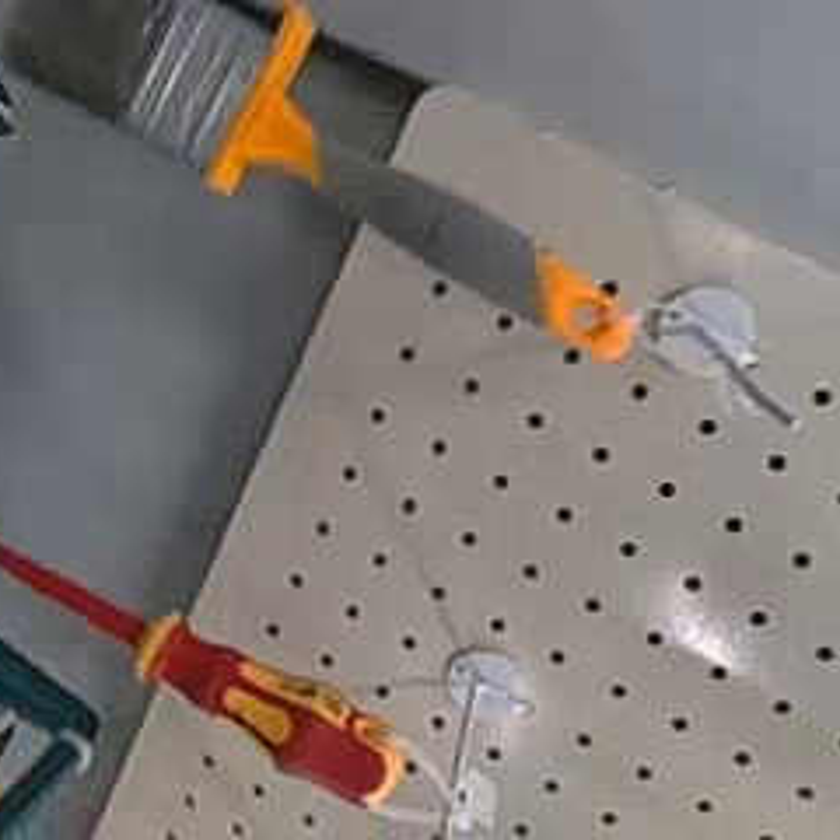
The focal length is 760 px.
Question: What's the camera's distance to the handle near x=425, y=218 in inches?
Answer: ~9.0 inches

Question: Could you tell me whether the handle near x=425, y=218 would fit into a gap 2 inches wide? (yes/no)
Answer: yes

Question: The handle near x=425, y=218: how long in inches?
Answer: ~4.3 inches

